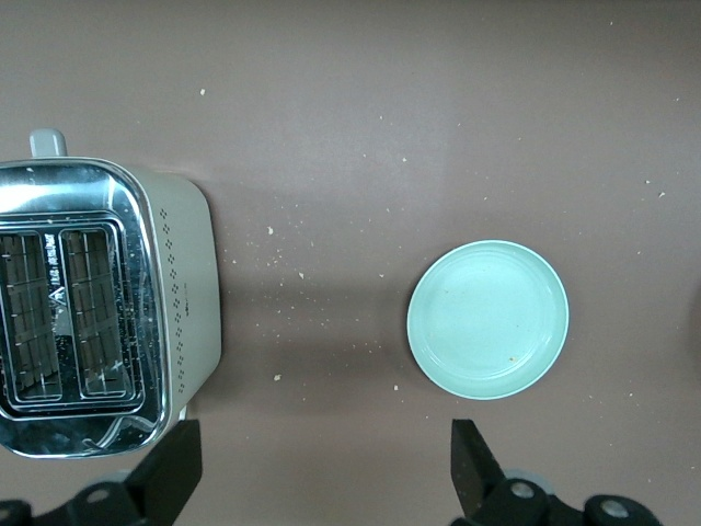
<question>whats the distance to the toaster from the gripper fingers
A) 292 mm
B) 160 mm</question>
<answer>A)</answer>
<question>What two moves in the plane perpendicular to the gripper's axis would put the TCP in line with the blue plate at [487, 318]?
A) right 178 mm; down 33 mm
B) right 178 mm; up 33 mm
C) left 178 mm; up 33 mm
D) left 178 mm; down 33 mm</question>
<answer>A)</answer>
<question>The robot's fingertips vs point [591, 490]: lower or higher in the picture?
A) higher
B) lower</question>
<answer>A)</answer>
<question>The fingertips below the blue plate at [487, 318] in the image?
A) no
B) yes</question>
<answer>B)</answer>
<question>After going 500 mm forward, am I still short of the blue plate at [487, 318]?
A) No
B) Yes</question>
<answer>A)</answer>
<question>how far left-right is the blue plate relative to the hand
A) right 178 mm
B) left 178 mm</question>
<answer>A)</answer>
